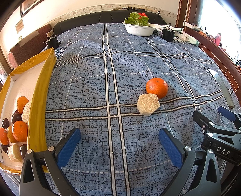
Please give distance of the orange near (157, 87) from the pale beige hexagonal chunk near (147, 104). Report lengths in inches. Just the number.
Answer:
1.1
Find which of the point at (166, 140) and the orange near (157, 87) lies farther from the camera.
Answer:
orange near (157, 87)
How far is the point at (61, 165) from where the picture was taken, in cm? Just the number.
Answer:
5.2
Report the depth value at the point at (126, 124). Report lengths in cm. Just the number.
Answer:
11.8
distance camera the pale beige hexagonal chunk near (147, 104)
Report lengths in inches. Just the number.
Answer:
4.7
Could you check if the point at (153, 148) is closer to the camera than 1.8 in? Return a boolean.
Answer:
false
